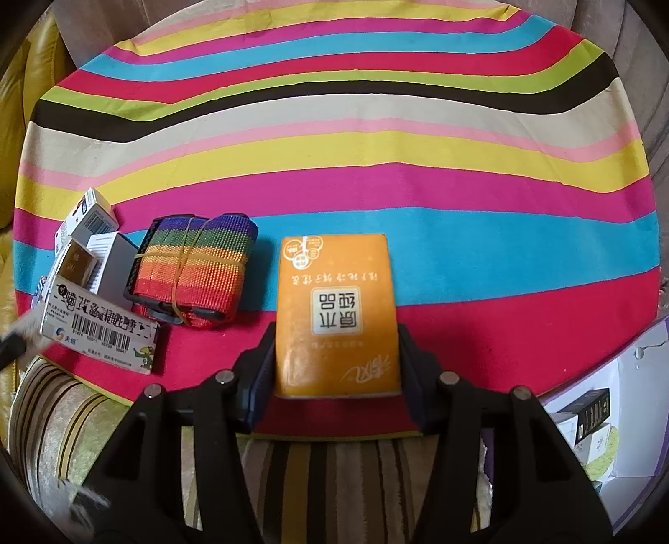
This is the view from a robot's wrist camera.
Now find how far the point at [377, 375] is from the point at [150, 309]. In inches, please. 4.9
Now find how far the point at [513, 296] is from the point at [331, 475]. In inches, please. 5.5
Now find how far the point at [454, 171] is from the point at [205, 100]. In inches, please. 12.7
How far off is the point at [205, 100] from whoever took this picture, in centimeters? 26.7
